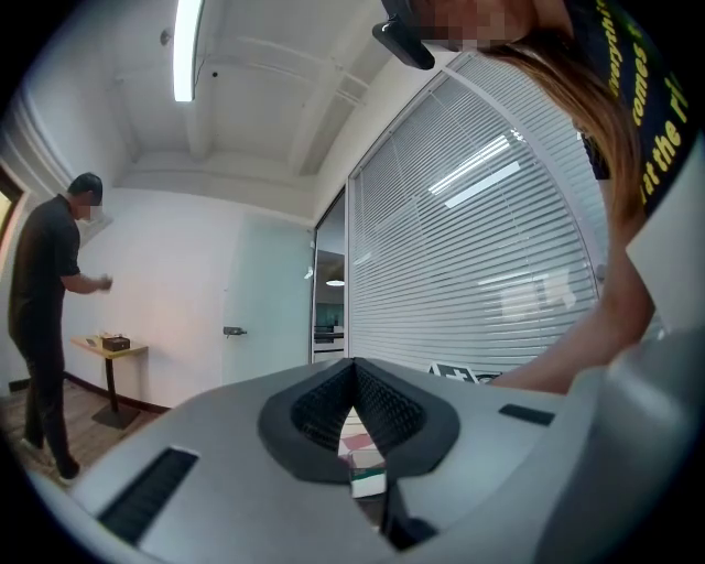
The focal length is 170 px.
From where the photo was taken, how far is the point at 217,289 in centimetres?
142.6

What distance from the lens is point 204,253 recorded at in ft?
4.65

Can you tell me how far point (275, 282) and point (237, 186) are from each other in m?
1.47

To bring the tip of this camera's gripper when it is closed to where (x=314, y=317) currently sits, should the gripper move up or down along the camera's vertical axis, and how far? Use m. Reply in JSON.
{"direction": "down", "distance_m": 0.359}

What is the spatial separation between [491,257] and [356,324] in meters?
0.74

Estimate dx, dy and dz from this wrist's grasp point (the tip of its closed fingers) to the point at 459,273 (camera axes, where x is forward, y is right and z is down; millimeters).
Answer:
(370, 336, -77)

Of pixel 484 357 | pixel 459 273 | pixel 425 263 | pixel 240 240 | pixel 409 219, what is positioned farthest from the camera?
pixel 240 240

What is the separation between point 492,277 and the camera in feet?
1.27

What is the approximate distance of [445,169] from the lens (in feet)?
1.80

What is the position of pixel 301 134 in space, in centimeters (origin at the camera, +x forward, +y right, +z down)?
(171.6, -67.9, -192.5)

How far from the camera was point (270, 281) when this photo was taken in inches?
66.46

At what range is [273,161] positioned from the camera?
2.13 m

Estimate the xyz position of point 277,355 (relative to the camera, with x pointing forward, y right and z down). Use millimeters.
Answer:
(1554, -787, 774)

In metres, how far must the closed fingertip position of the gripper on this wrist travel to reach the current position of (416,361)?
0.57

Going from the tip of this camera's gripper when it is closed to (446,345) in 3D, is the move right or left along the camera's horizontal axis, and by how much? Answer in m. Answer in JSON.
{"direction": "right", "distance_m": 0.298}

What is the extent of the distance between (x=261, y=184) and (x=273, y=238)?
3.128ft

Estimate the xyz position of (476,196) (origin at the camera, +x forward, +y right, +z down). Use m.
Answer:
(0.442, 0.410, -0.281)

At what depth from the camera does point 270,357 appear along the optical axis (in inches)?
59.76

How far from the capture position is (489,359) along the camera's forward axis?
0.35 m

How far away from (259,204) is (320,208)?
2.679ft

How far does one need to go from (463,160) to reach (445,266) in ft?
1.38

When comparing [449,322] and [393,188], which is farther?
[393,188]

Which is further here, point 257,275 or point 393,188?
point 257,275

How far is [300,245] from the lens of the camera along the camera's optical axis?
1.93 meters

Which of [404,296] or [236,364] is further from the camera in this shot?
[236,364]

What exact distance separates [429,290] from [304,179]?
2642 mm

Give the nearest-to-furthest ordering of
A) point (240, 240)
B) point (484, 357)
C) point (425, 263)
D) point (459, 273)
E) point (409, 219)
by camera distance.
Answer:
point (484, 357), point (459, 273), point (425, 263), point (409, 219), point (240, 240)
